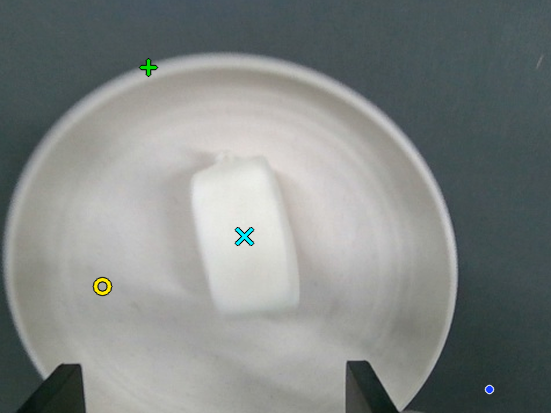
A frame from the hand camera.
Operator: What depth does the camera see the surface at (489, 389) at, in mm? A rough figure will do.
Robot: around 242mm
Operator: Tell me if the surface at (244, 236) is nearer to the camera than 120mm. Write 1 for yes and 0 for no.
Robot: 0
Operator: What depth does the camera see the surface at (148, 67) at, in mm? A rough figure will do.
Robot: around 204mm
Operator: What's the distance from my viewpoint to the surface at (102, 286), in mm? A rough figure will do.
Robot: around 217mm
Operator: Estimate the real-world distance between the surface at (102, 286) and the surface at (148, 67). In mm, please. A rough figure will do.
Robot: around 107mm
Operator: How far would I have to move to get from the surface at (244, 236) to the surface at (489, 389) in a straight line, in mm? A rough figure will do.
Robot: around 156mm
